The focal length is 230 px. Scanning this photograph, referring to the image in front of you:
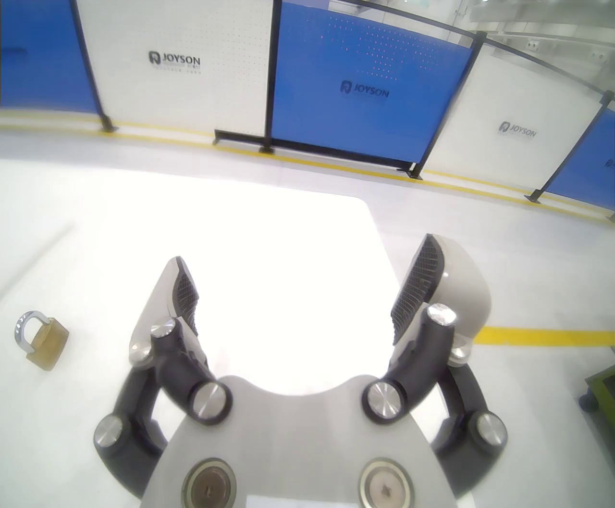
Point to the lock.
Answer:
(46, 338)

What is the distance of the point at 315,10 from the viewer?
4.606 feet

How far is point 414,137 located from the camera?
194.9cm

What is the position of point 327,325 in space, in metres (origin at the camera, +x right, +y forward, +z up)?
(0.029, 0.302, -0.111)

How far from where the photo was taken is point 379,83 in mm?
1679

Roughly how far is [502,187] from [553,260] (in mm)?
975

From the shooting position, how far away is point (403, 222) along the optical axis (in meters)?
1.63

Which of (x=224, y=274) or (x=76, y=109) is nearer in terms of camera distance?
(x=224, y=274)

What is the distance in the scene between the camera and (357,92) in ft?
5.64

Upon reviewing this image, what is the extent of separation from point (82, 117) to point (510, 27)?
11.432ft

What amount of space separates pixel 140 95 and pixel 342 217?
7.194ft

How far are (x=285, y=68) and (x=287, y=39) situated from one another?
0.550 ft

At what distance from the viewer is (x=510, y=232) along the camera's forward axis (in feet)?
5.75

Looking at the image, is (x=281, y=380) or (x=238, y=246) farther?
(x=238, y=246)

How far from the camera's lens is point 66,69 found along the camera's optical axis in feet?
5.07

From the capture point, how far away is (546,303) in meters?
1.27

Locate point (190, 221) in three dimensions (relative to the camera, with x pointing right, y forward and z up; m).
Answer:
(-0.205, 0.405, 0.035)

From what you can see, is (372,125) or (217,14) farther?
(372,125)
